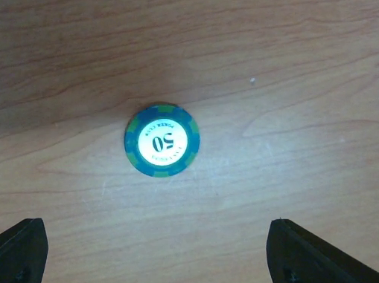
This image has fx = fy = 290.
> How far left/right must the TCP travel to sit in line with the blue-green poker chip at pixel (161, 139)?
0.1 inches to the right
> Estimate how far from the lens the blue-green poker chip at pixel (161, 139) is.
6.0 inches
